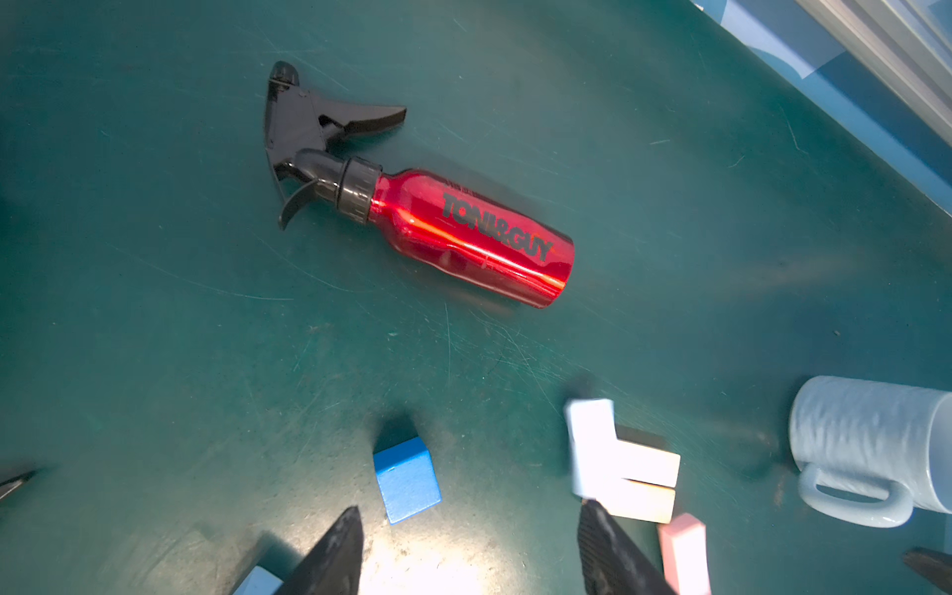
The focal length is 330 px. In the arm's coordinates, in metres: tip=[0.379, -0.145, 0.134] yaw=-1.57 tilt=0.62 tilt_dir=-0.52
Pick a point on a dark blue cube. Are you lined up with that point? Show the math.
Dark blue cube: pixel (407, 479)
Spot straight below the gripper: (401, 425)
Offset right in the image ≈ -0.001 m
Offset up in the image ≈ -0.021 m
Image right, in the arm's axes = (cos(yaw), sin(yaw)) = (cos(-1.57), sin(-1.57)) = (0.001, -1.000)
Image up, in the arm's axes = (-sin(yaw), cos(yaw)) = (1.000, 0.001)
Move = offset right × image right + offset up × image up = -0.001 × (0.001, -1.000) + (-0.021) × (1.000, 0.001) = (-0.021, 0.001) m
New position = tip + move = (0.379, -0.145) + (-0.021, 0.001) = (0.358, -0.144) m
Length of the move = √((-0.021)² + 0.001²) = 0.021 m
Lined up (within 0.02 m)? 0.021 ≥ 0.02, so no
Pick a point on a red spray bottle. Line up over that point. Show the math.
Red spray bottle: pixel (464, 232)
Spot straight below the gripper: (401, 425)
Offset right in the image ≈ 0.025 m
Offset up in the image ≈ 0.102 m
Image right, in the arm's axes = (cos(yaw), sin(yaw)) = (cos(-1.57), sin(-1.57)) = (0.001, -1.000)
Image up, in the arm's axes = (-sin(yaw), cos(yaw)) = (1.000, 0.001)
Move = offset right × image right + offset up × image up = 0.025 × (0.001, -1.000) + 0.102 × (1.000, 0.001) = (0.102, -0.025) m
New position = tip + move = (0.379, -0.145) + (0.102, -0.025) = (0.481, -0.170) m
Length of the move = √(0.102² + (-0.025)²) = 0.105 m
Lined up to begin with (within 0.02 m)? 0.105 ≥ 0.02, so no
